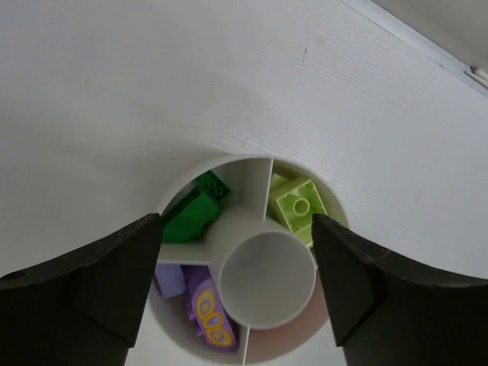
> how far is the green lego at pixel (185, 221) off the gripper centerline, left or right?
Left by 3.8cm.
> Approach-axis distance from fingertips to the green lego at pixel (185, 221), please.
About 3.5cm.
